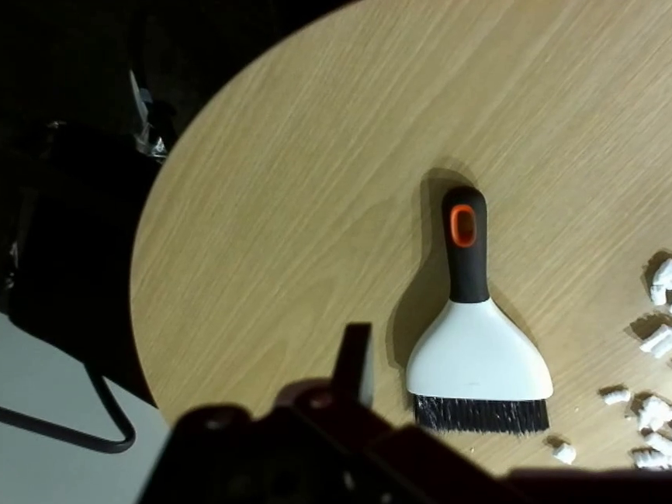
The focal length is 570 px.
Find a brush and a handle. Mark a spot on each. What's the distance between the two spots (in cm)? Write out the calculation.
Brush: pixel (479, 386), depth ≈ 56.5 cm
Handle: pixel (465, 214), depth ≈ 46.3 cm
Gap in the image plane ≈ 16.1 cm
Depth gap = 56.5 - 46.3 = 10.2 cm
Total distance = √(gap in the image plane² + depth gap²) = √(16.1² + 10.2²) = 19.1 cm
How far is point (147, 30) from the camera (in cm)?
141.5
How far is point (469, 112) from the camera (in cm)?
44.0
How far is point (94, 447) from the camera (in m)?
1.050
